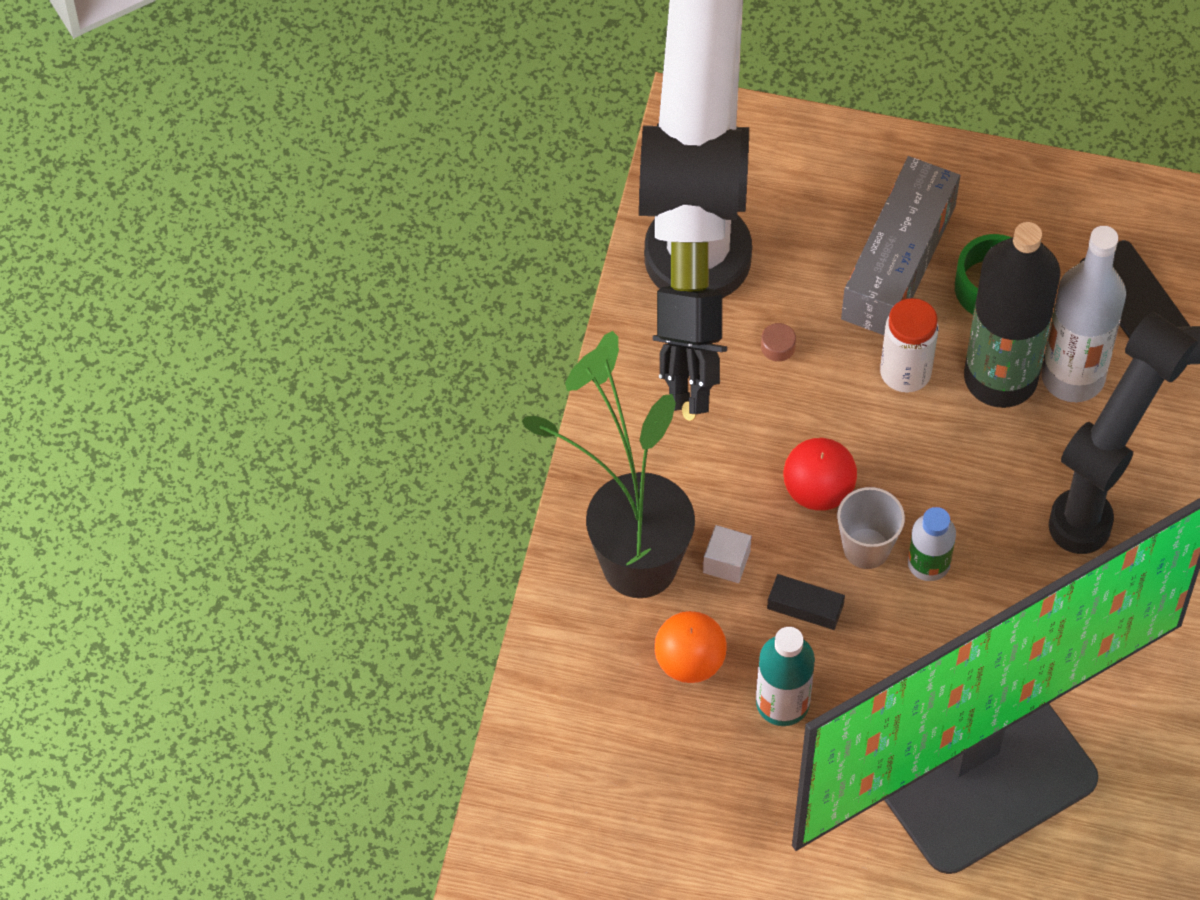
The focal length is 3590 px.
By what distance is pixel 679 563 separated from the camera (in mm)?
4028

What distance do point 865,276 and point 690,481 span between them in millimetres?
320

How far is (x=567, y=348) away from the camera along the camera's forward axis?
197.84 inches

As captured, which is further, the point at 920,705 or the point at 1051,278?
the point at 1051,278

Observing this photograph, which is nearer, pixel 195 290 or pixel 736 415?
pixel 736 415

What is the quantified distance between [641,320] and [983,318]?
431mm

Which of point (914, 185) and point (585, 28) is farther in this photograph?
point (585, 28)

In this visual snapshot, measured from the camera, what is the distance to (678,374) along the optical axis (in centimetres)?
391.2

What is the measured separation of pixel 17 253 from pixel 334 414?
53.0cm

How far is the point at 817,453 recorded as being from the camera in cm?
407.6

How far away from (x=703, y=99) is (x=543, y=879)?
2.832ft

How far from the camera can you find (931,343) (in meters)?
4.115

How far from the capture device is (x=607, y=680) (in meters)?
4.025

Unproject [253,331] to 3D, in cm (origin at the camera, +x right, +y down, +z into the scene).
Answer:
(-48.7, -16.6, 504.0)

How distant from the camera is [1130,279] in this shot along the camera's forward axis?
14.000ft

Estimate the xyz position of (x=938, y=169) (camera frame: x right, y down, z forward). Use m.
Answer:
(0.403, -0.334, 4.268)

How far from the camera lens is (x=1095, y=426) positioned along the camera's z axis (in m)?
3.947

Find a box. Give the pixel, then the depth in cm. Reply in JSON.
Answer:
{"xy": [805, 602], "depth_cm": 404.1}
